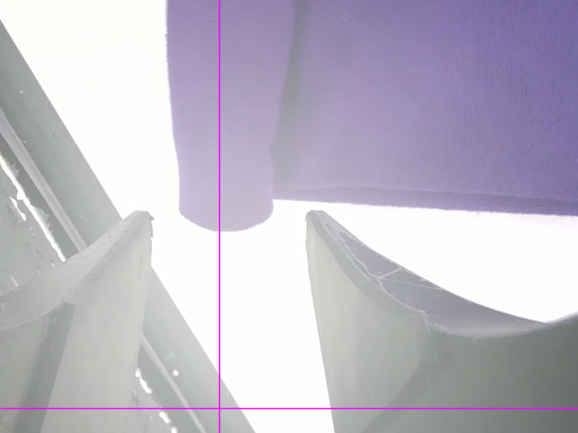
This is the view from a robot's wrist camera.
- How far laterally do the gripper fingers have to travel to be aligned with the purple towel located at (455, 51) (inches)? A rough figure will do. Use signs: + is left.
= -3
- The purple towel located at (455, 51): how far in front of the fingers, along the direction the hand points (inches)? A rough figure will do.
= 3
